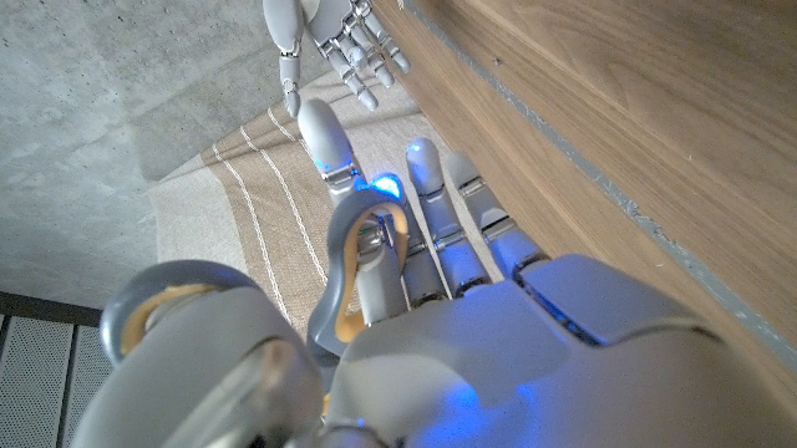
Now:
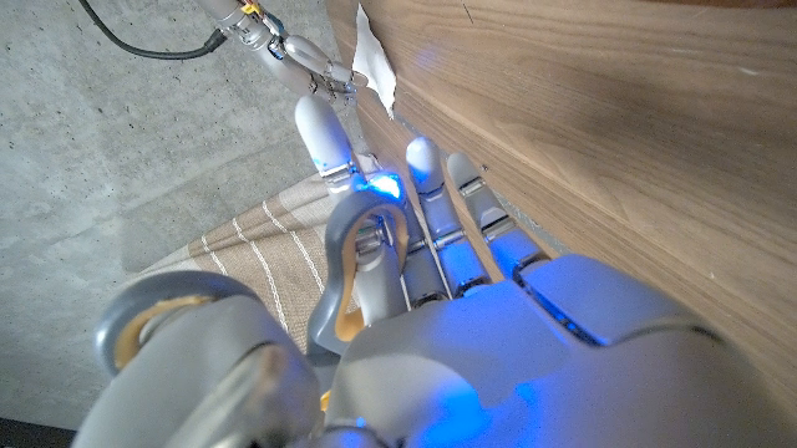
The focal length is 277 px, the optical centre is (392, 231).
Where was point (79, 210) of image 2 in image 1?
[89, 117]
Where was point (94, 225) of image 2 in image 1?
[107, 133]
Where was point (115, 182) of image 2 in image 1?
[117, 85]
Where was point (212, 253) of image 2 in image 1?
[225, 161]
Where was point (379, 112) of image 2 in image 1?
[389, 3]
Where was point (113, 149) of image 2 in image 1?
[108, 48]
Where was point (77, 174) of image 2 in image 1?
[78, 77]
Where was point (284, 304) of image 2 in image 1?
[299, 207]
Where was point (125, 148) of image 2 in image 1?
[119, 46]
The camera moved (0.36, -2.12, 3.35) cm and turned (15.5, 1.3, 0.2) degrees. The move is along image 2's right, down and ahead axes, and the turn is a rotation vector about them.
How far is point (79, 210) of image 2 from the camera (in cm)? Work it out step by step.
Match in image 1: (89, 117)
Lens distortion: small, but non-square pixels can throw off triangulation
Depth by eye: about 73.4 cm
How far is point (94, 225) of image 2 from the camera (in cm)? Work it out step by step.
Match in image 1: (107, 133)
Lens distortion: small, but non-square pixels can throw off triangulation
Depth by eye: about 76.7 cm
